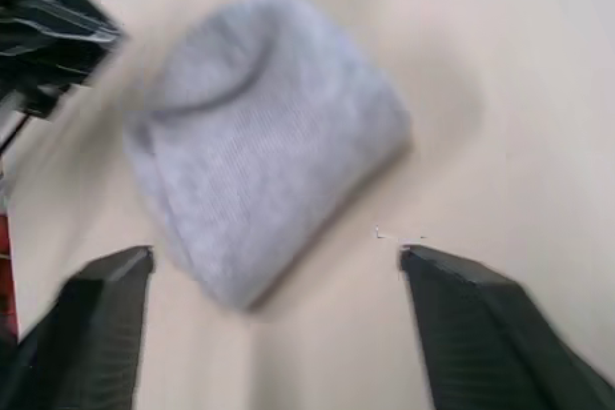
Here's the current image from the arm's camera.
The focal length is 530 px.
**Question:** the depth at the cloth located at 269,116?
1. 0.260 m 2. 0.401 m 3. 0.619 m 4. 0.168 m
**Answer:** 4

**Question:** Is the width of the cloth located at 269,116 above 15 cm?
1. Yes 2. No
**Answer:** 2

